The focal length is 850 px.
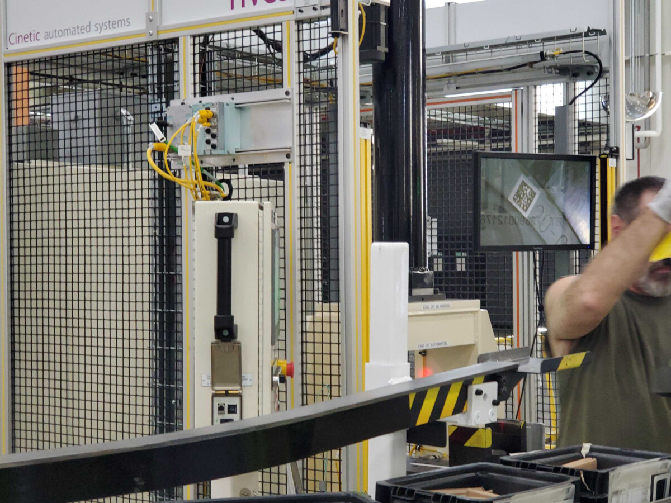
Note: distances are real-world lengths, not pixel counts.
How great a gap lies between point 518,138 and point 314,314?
2243 millimetres

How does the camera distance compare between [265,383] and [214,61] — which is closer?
[265,383]

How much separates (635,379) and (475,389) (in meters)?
0.70

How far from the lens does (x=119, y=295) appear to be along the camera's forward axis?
12.1 feet

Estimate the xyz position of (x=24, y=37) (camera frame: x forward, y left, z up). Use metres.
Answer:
(3.75, 1.35, 0.93)

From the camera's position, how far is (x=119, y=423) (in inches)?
144

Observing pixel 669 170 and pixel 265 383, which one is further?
pixel 669 170

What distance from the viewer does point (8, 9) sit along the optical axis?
378 centimetres

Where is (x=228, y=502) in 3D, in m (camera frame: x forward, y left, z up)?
(1.35, 0.17, -0.40)

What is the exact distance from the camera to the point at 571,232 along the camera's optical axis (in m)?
3.90

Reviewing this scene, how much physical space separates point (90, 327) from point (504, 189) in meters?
1.89

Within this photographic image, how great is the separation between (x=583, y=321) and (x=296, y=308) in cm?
126

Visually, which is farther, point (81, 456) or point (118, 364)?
point (118, 364)

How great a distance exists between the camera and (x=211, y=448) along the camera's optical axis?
116 centimetres

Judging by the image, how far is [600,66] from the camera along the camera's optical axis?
4.38 metres

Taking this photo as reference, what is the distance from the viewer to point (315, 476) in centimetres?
345

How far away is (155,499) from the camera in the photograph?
3102mm

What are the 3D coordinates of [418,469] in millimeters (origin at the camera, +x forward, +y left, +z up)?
(3444, -340, -892)

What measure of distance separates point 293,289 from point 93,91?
138 cm

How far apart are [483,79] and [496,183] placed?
140 cm

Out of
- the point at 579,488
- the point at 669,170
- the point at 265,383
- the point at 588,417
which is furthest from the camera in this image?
the point at 669,170

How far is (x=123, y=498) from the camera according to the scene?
3.41 m

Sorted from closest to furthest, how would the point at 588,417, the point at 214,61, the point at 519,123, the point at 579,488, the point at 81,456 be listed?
the point at 81,456, the point at 579,488, the point at 588,417, the point at 214,61, the point at 519,123
